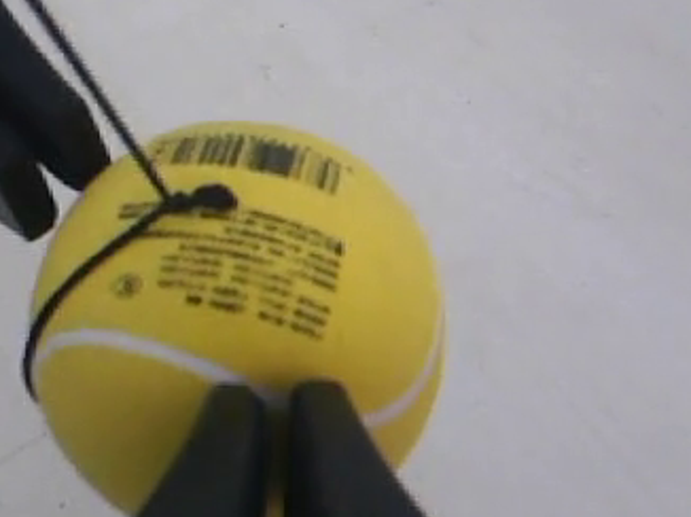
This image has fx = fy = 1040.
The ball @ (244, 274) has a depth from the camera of 11.8 cm.
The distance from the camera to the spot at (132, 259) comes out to 12.0 cm.
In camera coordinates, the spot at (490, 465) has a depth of 27.6 cm.
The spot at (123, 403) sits 11.8 cm from the camera.
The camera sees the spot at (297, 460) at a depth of 9.9 cm.
